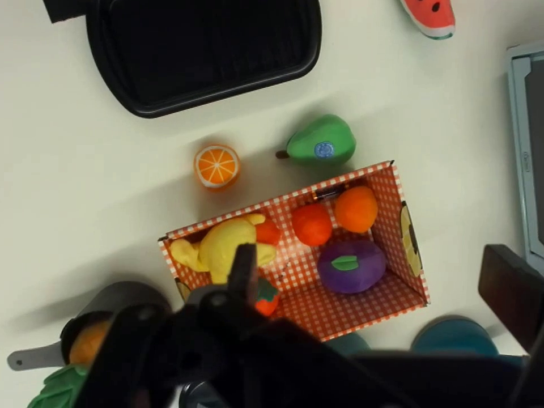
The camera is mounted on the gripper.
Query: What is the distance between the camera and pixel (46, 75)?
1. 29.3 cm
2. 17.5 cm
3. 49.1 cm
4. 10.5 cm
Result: 3. 49.1 cm
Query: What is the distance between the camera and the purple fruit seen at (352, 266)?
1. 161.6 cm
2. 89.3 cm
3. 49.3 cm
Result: 3. 49.3 cm
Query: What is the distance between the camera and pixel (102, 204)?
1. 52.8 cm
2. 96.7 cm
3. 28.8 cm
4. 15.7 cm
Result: 1. 52.8 cm
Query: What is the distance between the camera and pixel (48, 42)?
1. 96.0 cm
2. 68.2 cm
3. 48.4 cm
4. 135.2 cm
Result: 3. 48.4 cm
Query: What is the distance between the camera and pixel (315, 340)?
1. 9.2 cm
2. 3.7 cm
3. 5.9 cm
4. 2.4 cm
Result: 1. 9.2 cm
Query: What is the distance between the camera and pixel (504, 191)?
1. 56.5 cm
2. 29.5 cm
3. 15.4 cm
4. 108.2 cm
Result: 1. 56.5 cm
